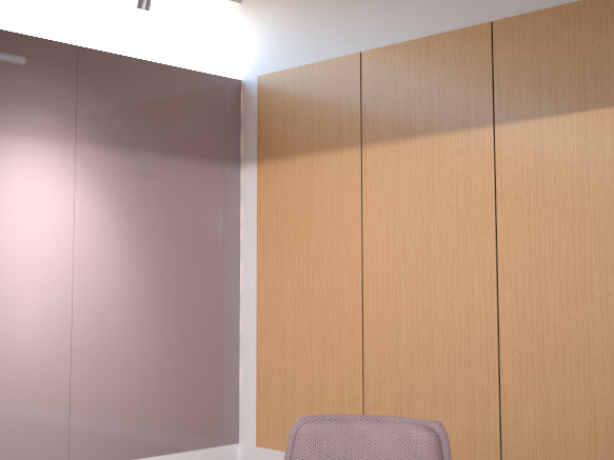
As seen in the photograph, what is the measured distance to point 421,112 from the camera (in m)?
6.31

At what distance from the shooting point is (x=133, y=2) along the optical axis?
7.22m

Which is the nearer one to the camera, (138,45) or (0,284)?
(0,284)

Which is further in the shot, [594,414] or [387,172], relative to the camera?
[387,172]

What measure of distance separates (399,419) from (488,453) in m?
3.17

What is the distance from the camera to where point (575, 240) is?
551cm

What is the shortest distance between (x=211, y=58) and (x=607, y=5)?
137 inches

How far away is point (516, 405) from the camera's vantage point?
573 centimetres

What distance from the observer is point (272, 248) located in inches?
285

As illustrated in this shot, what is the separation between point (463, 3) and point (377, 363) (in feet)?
8.15

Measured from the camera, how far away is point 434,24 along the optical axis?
20.6 feet

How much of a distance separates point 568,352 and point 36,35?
4184 mm

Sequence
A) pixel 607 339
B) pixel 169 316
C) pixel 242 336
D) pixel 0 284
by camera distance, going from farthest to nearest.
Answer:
1. pixel 242 336
2. pixel 169 316
3. pixel 0 284
4. pixel 607 339

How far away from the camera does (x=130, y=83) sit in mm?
6770

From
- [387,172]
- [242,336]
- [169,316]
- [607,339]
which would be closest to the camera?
[607,339]

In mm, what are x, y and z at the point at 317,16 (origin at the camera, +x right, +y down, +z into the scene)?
(79, -1618, 7023)

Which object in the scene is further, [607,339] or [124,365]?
[124,365]

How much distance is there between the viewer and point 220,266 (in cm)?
734

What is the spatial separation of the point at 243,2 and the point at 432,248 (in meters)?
2.78

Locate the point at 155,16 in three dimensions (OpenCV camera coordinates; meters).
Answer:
(-1.21, -1.71, 7.38)

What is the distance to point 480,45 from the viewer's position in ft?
19.7

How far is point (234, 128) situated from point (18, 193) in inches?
79.7

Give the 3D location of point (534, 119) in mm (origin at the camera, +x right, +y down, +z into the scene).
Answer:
(1379, -673, 5720)
